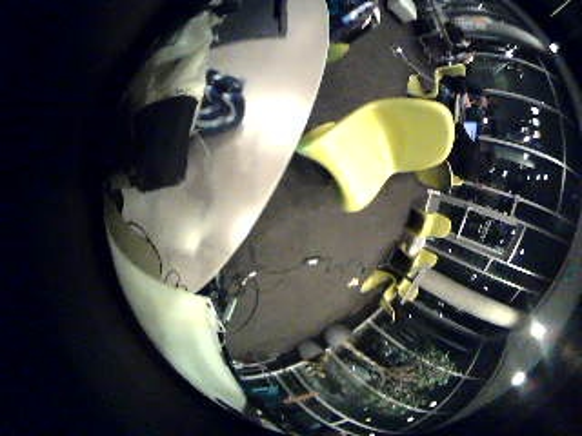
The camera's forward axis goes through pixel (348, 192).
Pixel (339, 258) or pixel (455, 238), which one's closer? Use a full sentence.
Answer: In this photo, of pixel (455, 238) and pixel (339, 258), the one closer to the camera is pixel (339, 258).
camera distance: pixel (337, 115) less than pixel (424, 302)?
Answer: Yes.
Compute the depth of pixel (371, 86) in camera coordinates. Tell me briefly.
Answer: The distance between the lens and pixel (371, 86) is 1.17 metres.
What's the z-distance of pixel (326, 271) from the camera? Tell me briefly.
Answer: Along the camera's viewing axis, pixel (326, 271) is 1.44 metres out.
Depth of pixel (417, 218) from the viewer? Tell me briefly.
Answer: The distance between the lens and pixel (417, 218) is 2.38 metres.
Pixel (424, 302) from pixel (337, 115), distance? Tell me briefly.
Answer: The distance separating pixel (424, 302) and pixel (337, 115) is roughly 8.19 metres.
